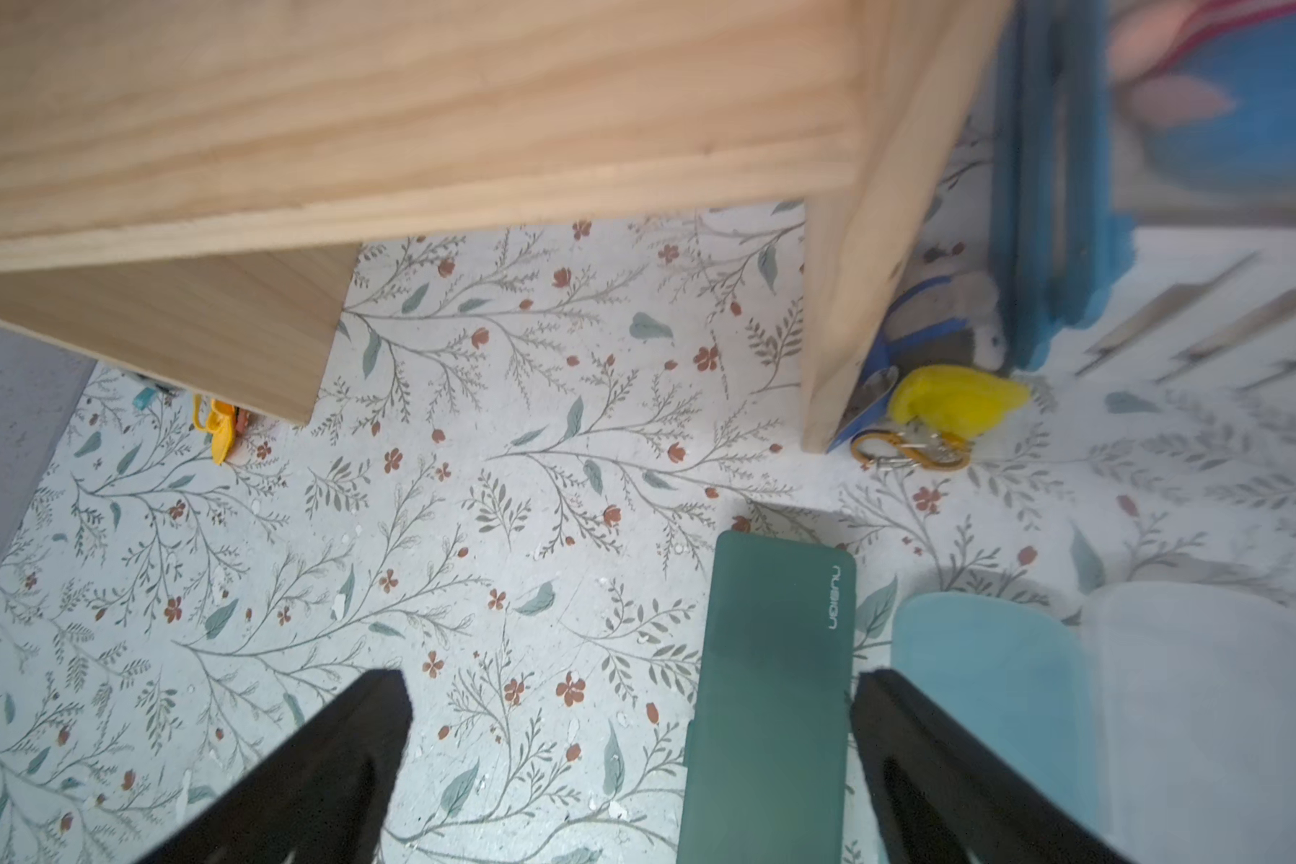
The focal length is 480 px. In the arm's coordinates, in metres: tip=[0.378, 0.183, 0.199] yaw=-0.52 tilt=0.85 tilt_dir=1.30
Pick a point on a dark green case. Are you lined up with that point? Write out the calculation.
Dark green case: pixel (769, 689)
Spot straight below the gripper: (718, 649)
Gap right in the image: about 0.021 m
Gap up in the image: about -0.015 m
Image right, in the arm's axes = (cos(yaw), sin(yaw)) = (cos(-0.52), sin(-0.52)) = (0.868, -0.497)
Image up, in the arm's axes = (-sin(yaw), cos(yaw)) = (0.497, 0.868)
Move = gap right * image right + gap up * image up = 0.021 * (0.868, -0.497) + (-0.015) * (0.497, 0.868) = (0.011, -0.023) m
Goal = tip + move = (0.378, 0.183) + (0.011, -0.023) = (0.389, 0.160) m
Length of the move = sqrt(0.011^2 + (-0.023)^2) = 0.025 m
Lined up (within 0.02 m)? 0.025 >= 0.02, so no
